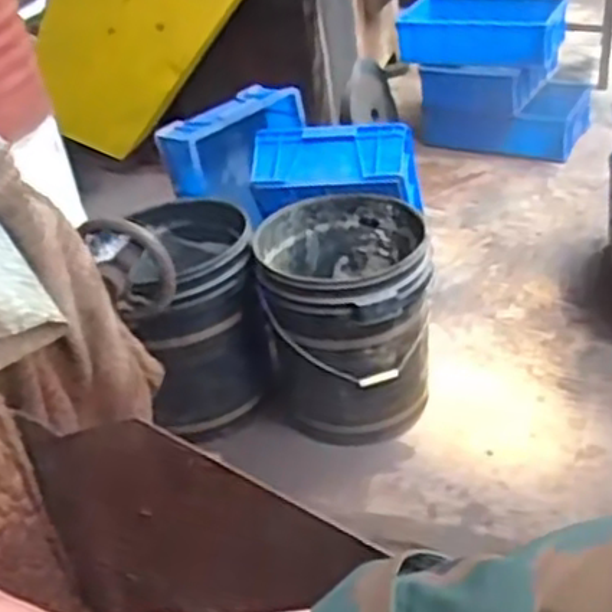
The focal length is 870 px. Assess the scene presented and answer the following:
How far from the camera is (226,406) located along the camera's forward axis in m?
1.98

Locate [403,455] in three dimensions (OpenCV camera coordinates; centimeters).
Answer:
(21.3, 32.1, 191.2)

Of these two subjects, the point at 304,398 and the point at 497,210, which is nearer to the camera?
the point at 304,398

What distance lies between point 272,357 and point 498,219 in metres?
0.97

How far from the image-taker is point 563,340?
212.5 cm

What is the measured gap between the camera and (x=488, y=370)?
2.09 metres

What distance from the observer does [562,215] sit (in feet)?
8.79

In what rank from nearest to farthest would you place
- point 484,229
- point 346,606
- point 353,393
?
point 346,606 < point 353,393 < point 484,229

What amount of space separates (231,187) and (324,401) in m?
0.80

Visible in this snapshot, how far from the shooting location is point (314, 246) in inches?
79.73

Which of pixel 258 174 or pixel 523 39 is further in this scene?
pixel 523 39

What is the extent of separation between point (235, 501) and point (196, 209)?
1583mm

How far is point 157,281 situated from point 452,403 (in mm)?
1191

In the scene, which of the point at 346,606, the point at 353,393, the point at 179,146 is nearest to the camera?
the point at 346,606

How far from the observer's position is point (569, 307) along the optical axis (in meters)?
2.23

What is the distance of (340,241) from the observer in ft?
6.61

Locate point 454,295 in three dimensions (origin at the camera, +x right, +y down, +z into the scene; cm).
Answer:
(40.2, -2.7, 235.0)

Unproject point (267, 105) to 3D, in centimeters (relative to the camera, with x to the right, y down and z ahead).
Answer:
(-10.0, -51.5, 223.9)

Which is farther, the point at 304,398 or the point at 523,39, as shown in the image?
the point at 523,39

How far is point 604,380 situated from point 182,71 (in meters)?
1.65

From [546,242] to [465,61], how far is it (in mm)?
686

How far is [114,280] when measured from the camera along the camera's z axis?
904 millimetres

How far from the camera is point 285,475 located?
2.01 metres
